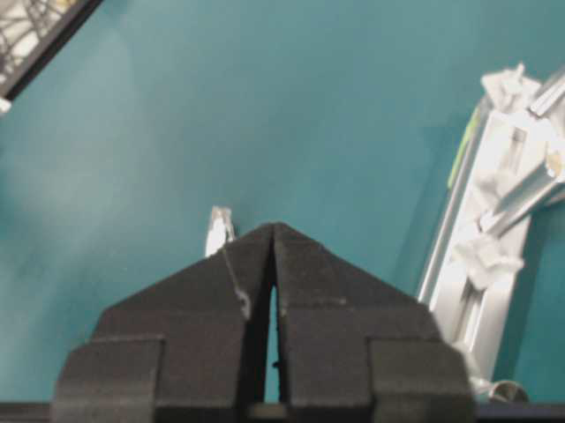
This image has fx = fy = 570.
Input: Report the depth value at the spot at pixel (x=327, y=32). I need it in m. Round it. Answer in a sentence.
Output: From the viewpoint of this photo, the spot at pixel (x=327, y=32) is 0.32 m away.
Input: How far is the spot at pixel (x=336, y=248) to the spot at pixel (x=344, y=128)? I need it in m. Round it. Answer in a sentence.
Output: The direct distance between the spot at pixel (x=336, y=248) and the spot at pixel (x=344, y=128) works out to 0.07 m.
Input: quick check: the spot at pixel (x=336, y=248) or the spot at pixel (x=478, y=89) closer to cam? Answer in a sentence.
Output: Between the spot at pixel (x=336, y=248) and the spot at pixel (x=478, y=89), the one more in the foreground is the spot at pixel (x=336, y=248).
Input: What's the depth of the spot at pixel (x=391, y=295) in this frame? I need it in m. Round it. Answer in a sentence.
Output: Relative to the camera, the spot at pixel (x=391, y=295) sits at a depth of 0.09 m.
